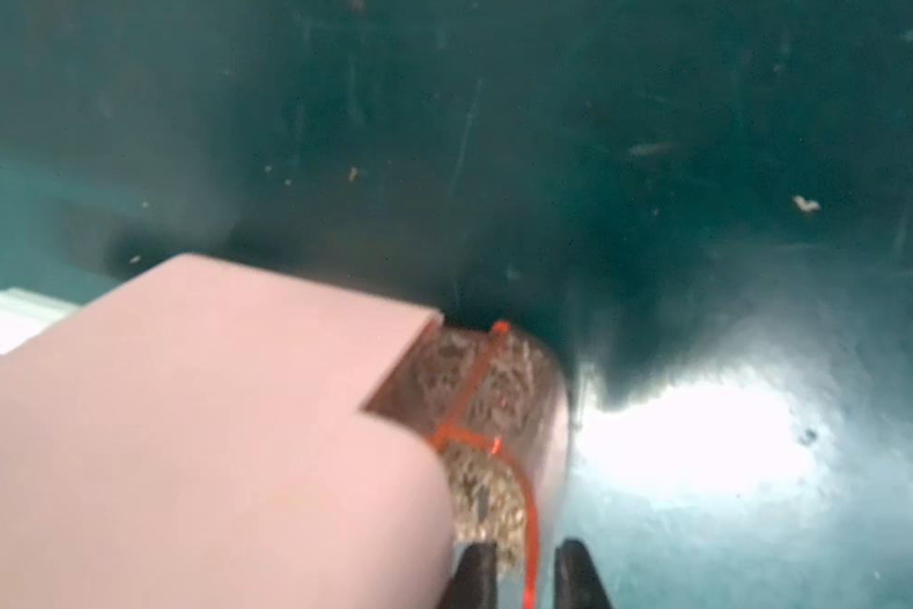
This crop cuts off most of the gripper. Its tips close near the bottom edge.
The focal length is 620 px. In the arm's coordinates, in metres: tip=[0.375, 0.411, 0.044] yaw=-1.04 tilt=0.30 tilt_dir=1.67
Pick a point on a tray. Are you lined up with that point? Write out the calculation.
Tray: at (495, 415)
Spot straight below the gripper: (529, 503)
Offset right in the picture ≈ -0.003 m
Offset up in the picture ≈ 0.023 m
Picture right, in the arm's axes = (cos(yaw), sin(yaw)) = (cos(-1.04), sin(-1.04)) = (0.506, -0.862)
Picture up, in the arm's axes = (-sin(yaw), cos(yaw)) = (0.862, 0.506)
Move = offset right * picture right + offset up * picture up = -0.003 * (0.506, -0.862) + 0.023 * (0.862, 0.506) = (0.018, 0.014) m
Goal = tip + move = (0.375, 0.411) + (0.018, 0.014) = (0.393, 0.425) m
Length of the move = sqrt(0.018^2 + 0.014^2) = 0.023 m
Lined up (within 0.02 m)? 0.023 >= 0.02, so no
